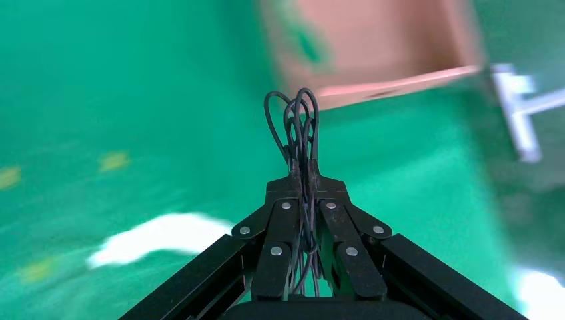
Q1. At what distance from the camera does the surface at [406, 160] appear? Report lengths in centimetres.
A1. Close to 31.4 cm.

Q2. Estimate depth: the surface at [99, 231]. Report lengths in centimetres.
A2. 22.3 cm or so.

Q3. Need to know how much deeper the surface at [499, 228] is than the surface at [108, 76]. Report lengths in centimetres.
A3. Close to 9.7 cm.

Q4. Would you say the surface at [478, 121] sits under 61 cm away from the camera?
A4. yes

